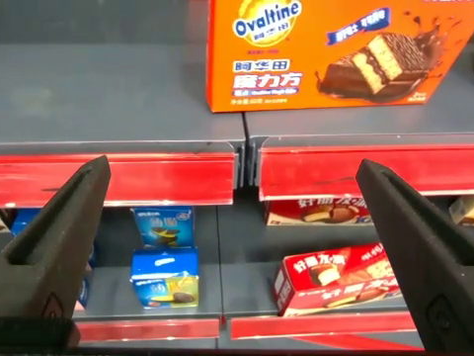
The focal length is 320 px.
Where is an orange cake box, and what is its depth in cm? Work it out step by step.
Position in the image: (305, 53)
Endpoints: (207, 55), (457, 55)
Size in pixels = 457 - 207 = 250 px
Actual size ≈ 17.5 cm
Depth = focal length · actual size / size in pixels = 320 · 17.5 / 250 = 22.4 cm
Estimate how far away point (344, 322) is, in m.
0.546
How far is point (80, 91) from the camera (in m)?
0.265
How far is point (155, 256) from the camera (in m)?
0.466
